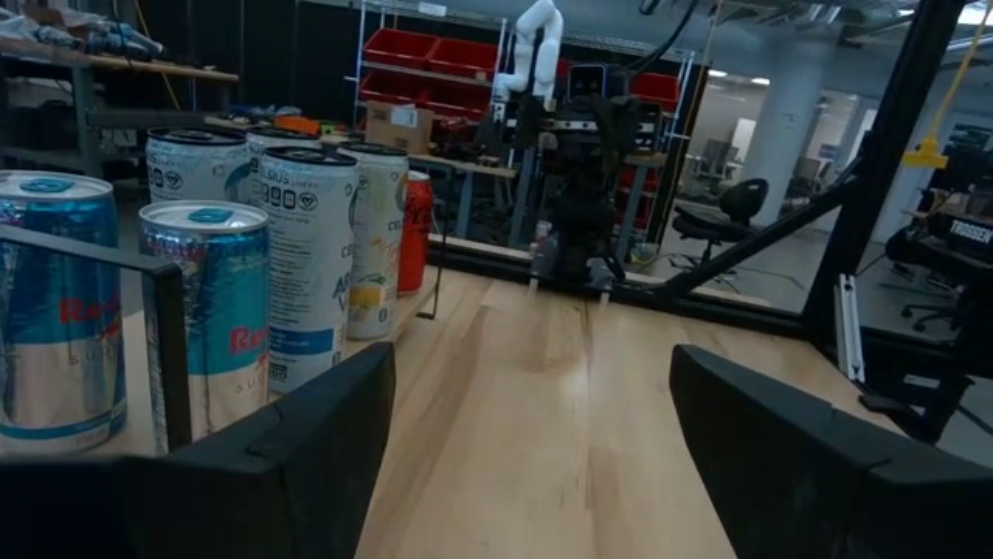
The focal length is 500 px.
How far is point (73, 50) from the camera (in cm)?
337.0
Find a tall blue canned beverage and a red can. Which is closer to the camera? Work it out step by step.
Tall blue canned beverage: at (64, 395), depth ≈ 24.1 cm
Red can: at (419, 196), depth ≈ 49.1 cm
Comparison: 24.1 < 49.1
Answer: tall blue canned beverage
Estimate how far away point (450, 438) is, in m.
0.386
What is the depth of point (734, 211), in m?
3.435
